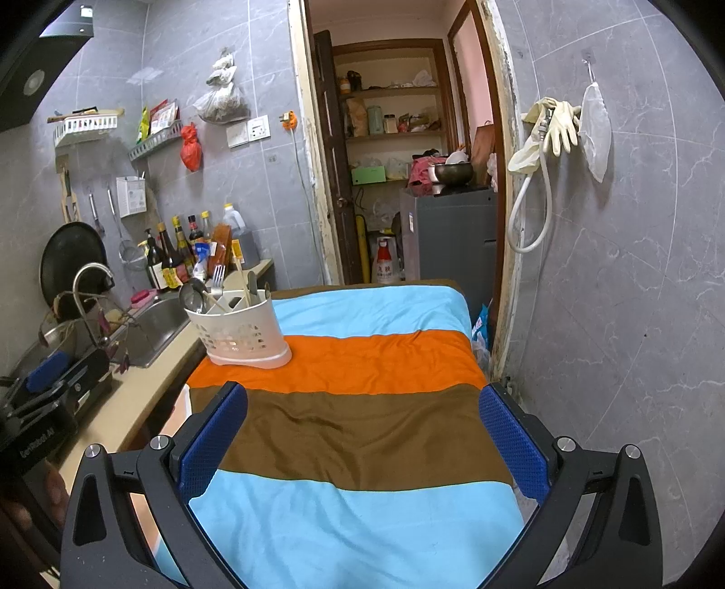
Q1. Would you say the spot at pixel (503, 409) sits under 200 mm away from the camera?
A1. Yes

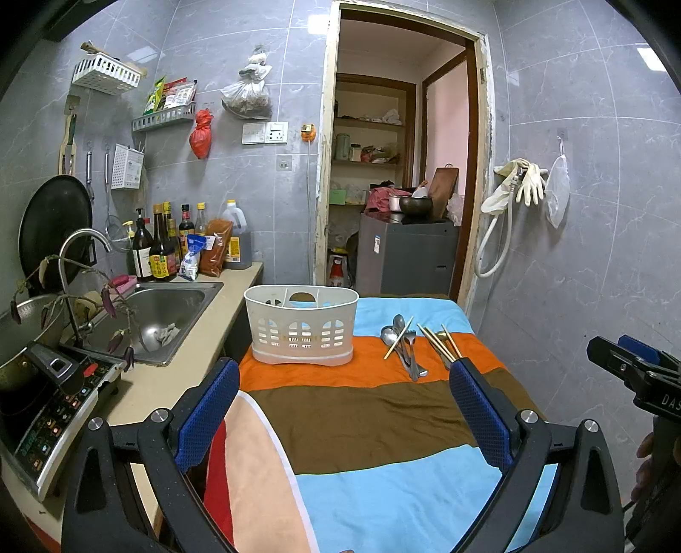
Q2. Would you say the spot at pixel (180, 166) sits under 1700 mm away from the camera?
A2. Yes

